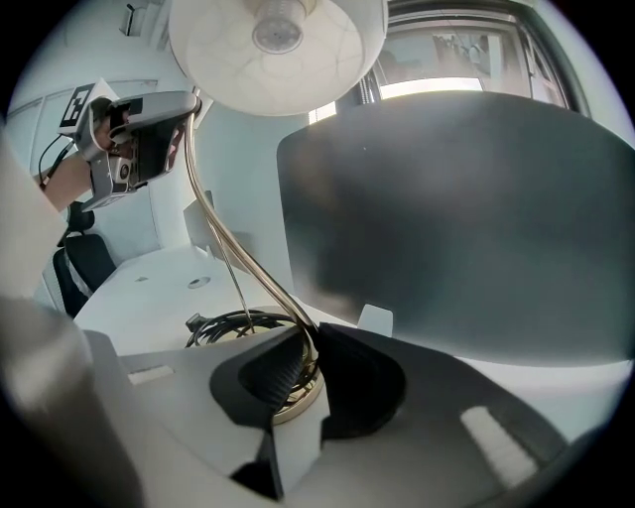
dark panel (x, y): (455, 219)
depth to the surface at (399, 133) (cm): 9
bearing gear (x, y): not in frame
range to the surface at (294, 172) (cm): 16
